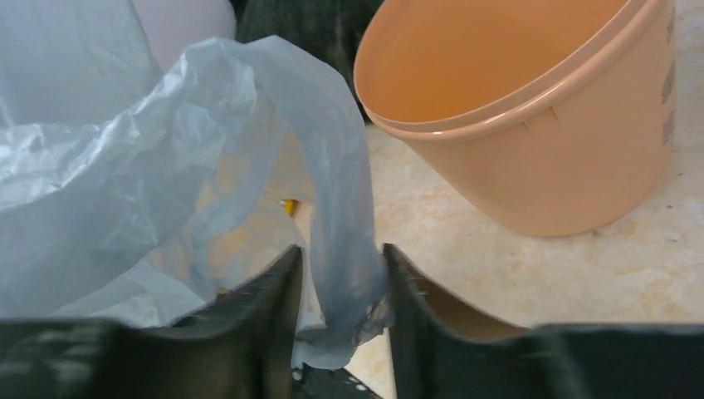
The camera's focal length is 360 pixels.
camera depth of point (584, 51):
8 in
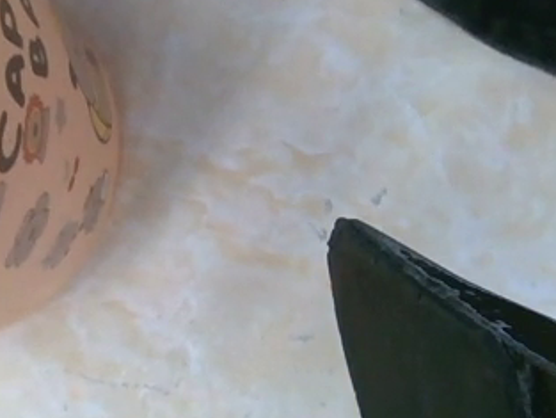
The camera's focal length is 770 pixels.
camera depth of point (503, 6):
16 in
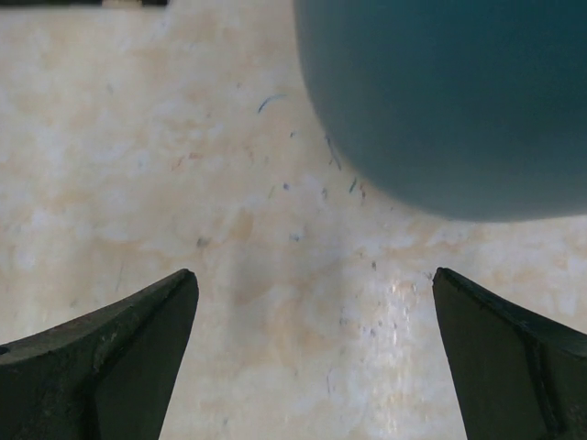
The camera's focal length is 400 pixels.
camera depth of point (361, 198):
10 in
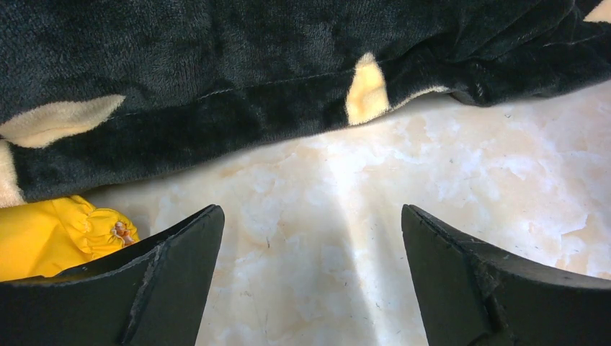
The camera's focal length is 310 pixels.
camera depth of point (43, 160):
7 in
